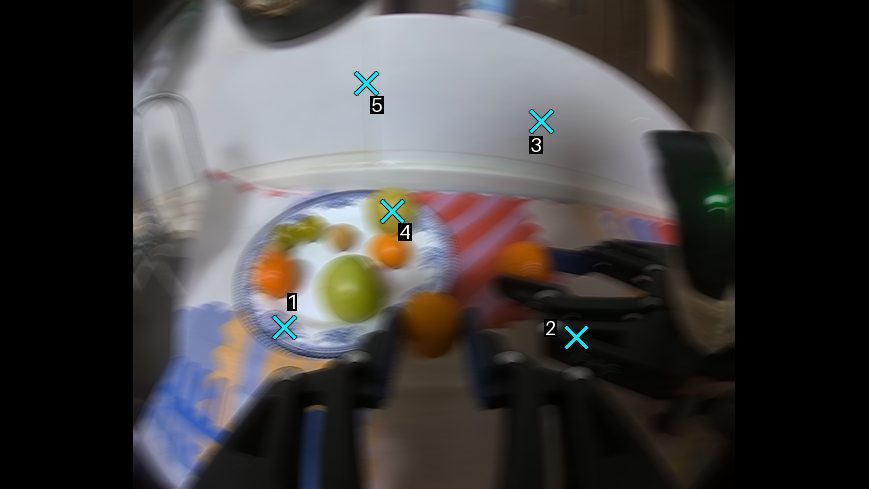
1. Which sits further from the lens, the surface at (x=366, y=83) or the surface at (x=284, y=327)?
The surface at (x=366, y=83).
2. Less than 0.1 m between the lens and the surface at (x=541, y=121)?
Nope.
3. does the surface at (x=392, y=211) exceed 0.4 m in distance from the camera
Nope.
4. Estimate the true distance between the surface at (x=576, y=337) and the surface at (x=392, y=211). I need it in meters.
About 0.182 m.
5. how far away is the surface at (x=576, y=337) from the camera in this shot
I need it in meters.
About 0.082 m.
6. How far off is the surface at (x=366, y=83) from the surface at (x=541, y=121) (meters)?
About 0.224 m.
